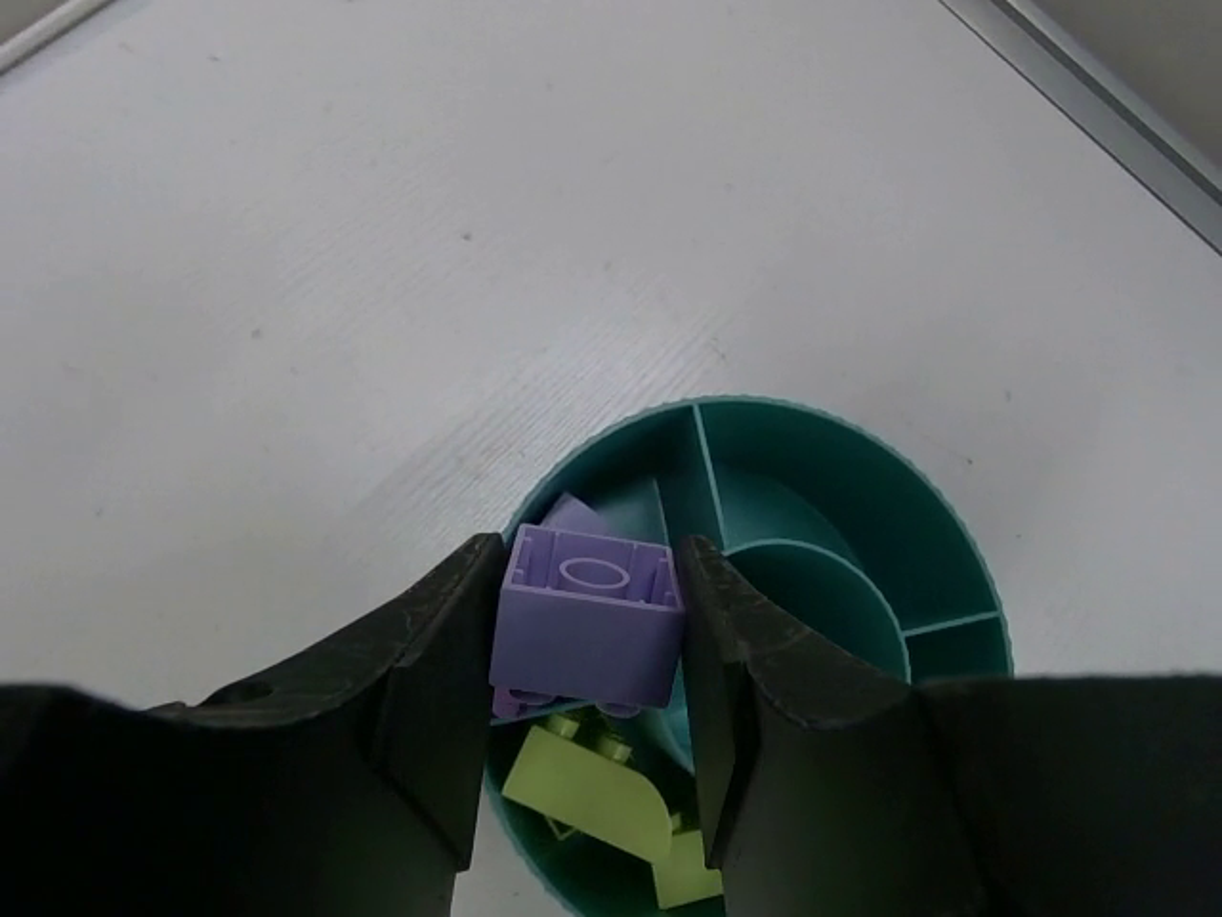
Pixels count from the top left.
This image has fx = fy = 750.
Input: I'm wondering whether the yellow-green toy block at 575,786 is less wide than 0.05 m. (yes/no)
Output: Yes
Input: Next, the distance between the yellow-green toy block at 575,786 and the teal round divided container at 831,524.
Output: 0.136 m
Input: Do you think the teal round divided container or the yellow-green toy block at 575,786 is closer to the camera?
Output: The yellow-green toy block
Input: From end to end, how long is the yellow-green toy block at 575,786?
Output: 0.044 m
